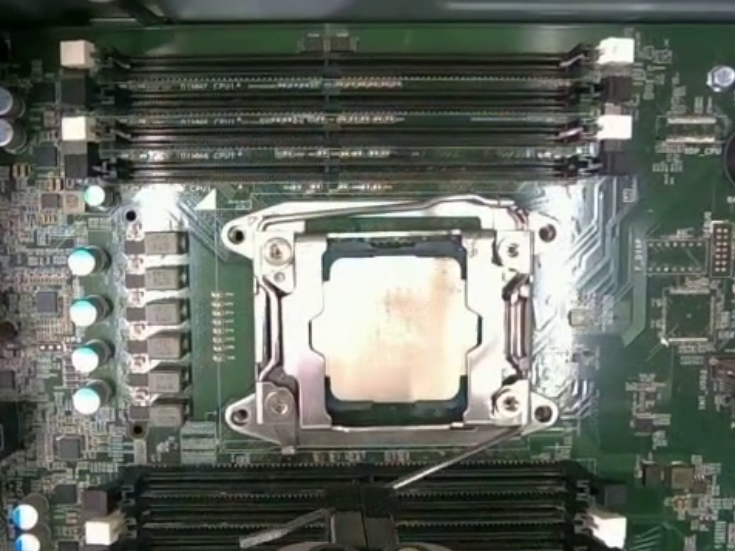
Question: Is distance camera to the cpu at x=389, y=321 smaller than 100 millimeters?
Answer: no

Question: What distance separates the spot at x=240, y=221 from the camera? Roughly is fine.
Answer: approximately 185 millimeters

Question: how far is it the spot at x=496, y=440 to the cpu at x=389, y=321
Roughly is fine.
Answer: approximately 53 millimeters

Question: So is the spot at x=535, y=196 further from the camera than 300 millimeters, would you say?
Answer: no

